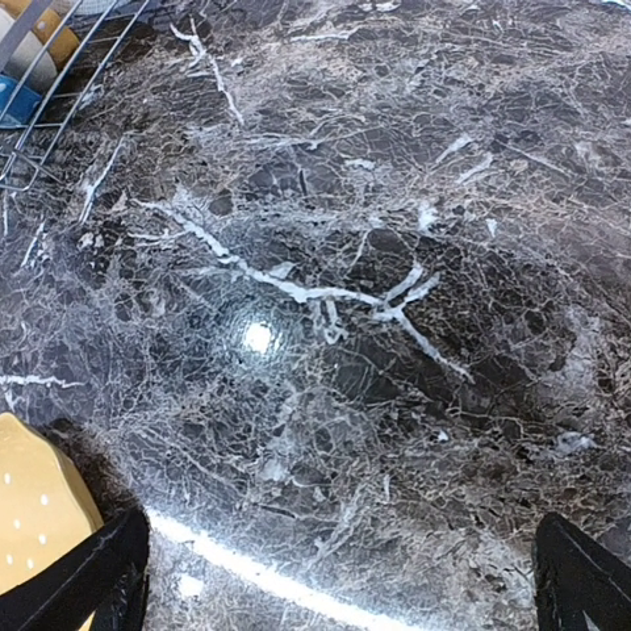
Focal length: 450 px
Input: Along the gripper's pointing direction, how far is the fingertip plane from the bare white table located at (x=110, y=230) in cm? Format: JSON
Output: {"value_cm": null}
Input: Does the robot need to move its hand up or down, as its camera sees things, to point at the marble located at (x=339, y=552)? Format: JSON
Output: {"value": "down"}
